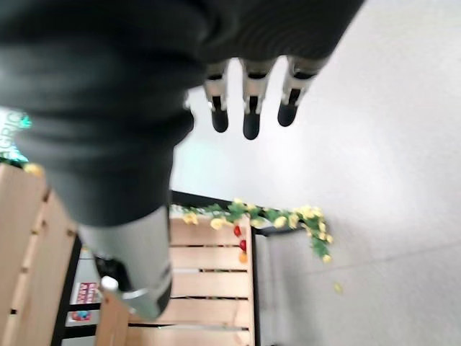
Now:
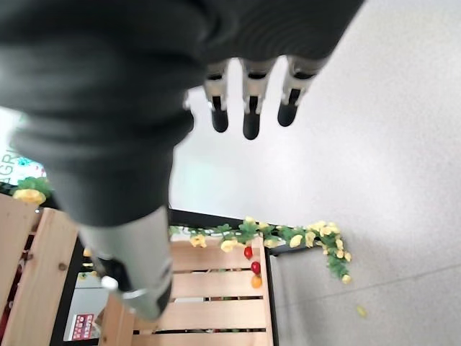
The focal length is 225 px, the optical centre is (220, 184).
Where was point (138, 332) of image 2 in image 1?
hidden
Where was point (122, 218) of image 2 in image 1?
on the gripper
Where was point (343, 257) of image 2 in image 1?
[325, 239]
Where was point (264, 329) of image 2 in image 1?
[247, 298]
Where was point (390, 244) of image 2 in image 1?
[368, 228]
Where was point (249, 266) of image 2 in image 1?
[238, 243]
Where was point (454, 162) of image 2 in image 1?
[433, 155]
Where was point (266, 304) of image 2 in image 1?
[250, 277]
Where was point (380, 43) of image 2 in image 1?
[379, 34]
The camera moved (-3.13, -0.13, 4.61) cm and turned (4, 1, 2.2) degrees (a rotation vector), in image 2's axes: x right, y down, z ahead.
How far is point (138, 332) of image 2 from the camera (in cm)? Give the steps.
In image 1: hidden, so can't triangulate
Estimated depth ≈ 59.9 cm
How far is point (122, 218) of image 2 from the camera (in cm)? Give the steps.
In image 1: it moves with the camera, so can't triangulate
Estimated depth ≈ 7.8 cm
